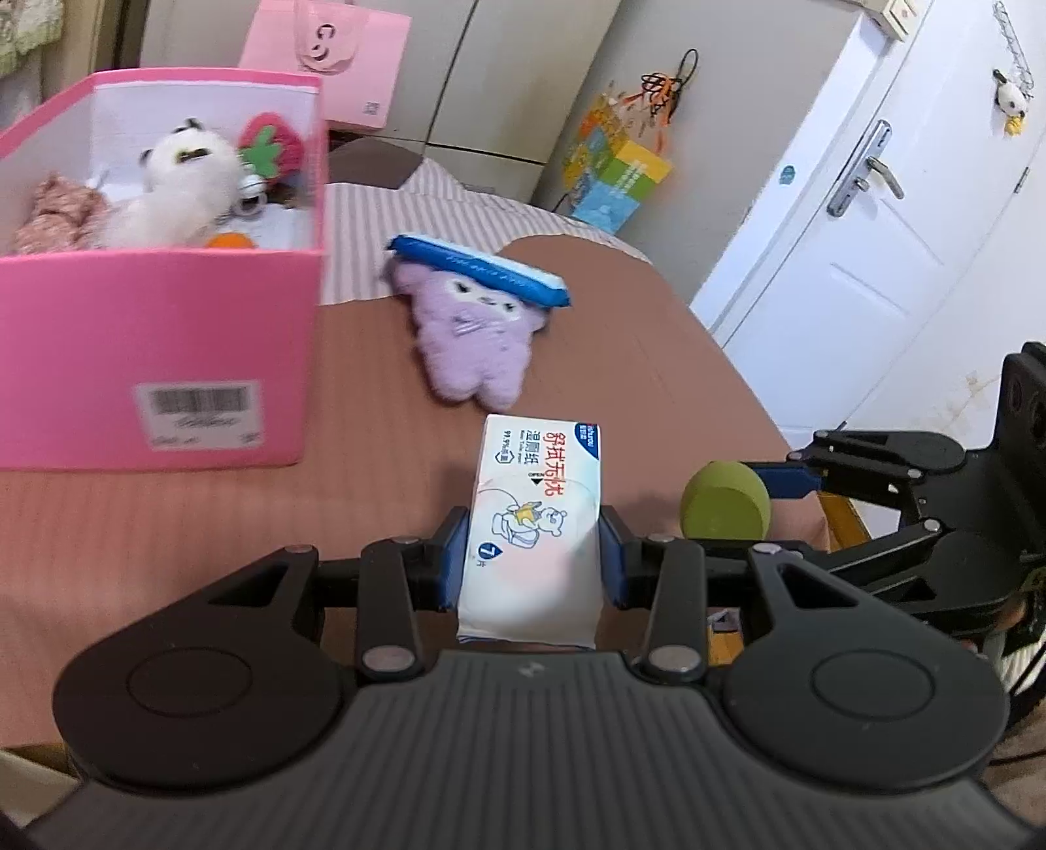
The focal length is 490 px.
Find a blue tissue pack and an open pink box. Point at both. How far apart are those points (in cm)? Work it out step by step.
Blue tissue pack: at (480, 268), depth ≈ 29.8 cm
Open pink box: at (163, 346), depth ≈ 12.5 cm
Difference across the image ≈ 11.0 cm
Depth difference = 29.8 − 12.5 = 17.3 cm
Total distance = √(difference across the image² + depth difference²) = √(11.0² + 17.3²) = 20.5 cm
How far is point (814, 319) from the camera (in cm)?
93.6
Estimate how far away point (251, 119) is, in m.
0.29
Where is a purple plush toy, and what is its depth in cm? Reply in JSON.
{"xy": [471, 333], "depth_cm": 25.5}
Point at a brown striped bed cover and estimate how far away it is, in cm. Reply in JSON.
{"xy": [261, 523], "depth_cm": 17.5}
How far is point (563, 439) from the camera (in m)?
0.17
